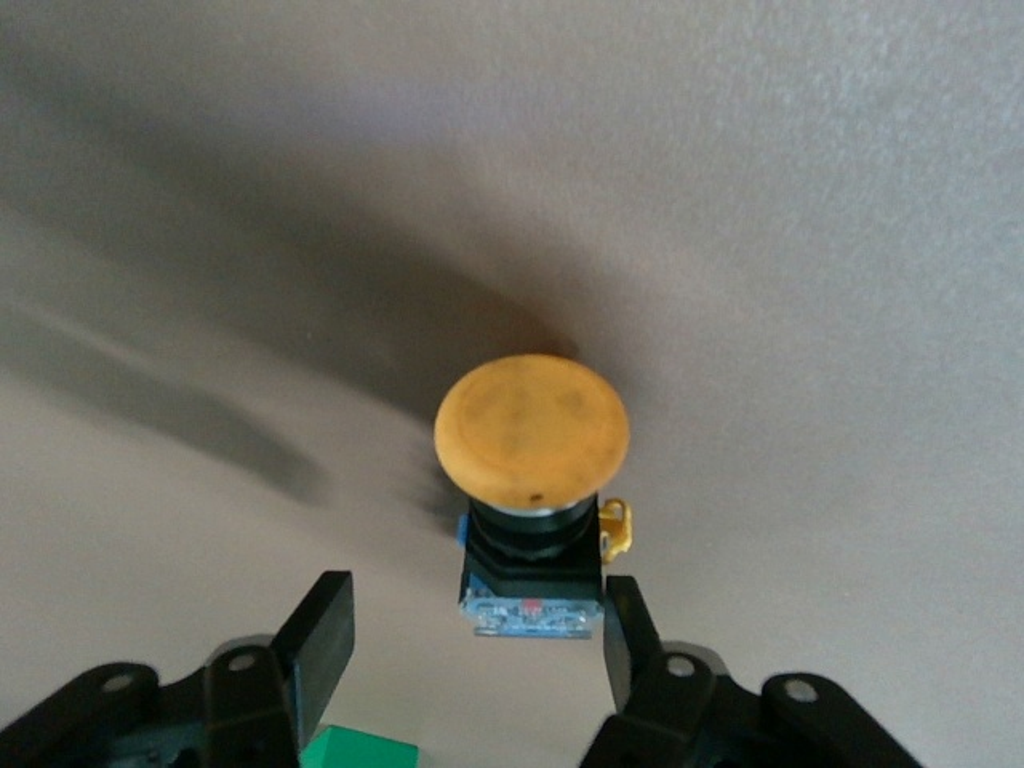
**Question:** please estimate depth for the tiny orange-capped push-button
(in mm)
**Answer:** 119

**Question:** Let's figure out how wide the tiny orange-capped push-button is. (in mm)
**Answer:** 37

